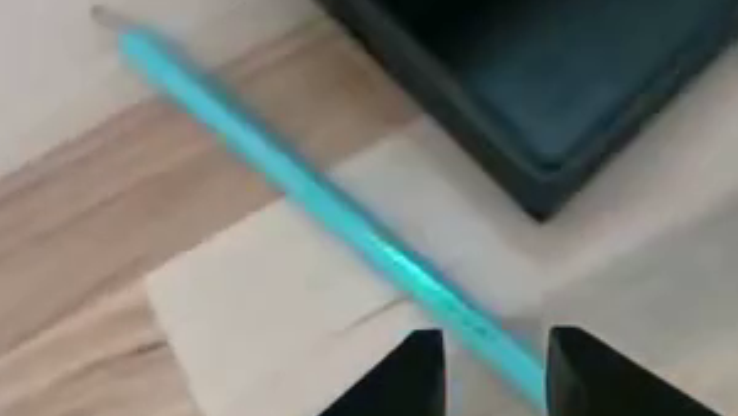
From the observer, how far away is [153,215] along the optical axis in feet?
0.55

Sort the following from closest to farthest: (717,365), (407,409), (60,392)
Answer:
(407,409) < (717,365) < (60,392)

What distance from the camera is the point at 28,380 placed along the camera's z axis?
0.16 meters

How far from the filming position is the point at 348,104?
0.16m

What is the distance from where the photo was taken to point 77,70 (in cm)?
17.7

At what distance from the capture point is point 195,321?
160 millimetres

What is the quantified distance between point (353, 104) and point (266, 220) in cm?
2.9

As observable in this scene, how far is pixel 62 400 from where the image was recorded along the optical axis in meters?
0.16

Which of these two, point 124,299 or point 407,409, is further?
point 124,299

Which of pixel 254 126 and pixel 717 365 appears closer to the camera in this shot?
pixel 717 365

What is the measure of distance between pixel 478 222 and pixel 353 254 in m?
0.03

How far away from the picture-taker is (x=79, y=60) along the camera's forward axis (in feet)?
0.58

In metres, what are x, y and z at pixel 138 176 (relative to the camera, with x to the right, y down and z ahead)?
(-0.047, -0.006, 0.169)

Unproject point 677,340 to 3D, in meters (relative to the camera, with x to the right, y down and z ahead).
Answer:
(0.057, 0.025, 0.143)

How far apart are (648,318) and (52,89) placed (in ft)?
0.43

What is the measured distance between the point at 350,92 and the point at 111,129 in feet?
0.17

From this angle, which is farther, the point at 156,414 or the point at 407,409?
the point at 156,414

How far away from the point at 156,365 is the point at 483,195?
72 mm

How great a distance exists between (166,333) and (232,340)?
0.045ft

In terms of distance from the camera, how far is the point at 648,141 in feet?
0.50

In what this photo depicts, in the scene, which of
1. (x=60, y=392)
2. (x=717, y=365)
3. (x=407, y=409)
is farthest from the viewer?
(x=60, y=392)

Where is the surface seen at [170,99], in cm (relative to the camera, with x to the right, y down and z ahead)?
(-4.1, -2.3, 17.1)

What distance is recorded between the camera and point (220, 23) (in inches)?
6.83
